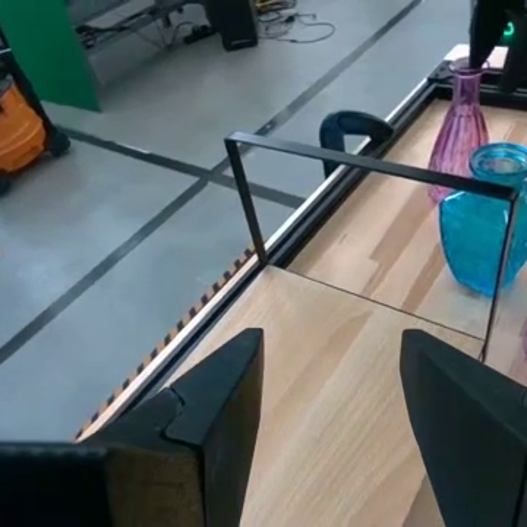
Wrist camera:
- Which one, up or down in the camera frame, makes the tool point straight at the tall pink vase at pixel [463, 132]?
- up
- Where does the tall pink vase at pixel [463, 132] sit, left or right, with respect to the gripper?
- right
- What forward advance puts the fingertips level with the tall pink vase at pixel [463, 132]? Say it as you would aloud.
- three hundred seventy-three millimetres
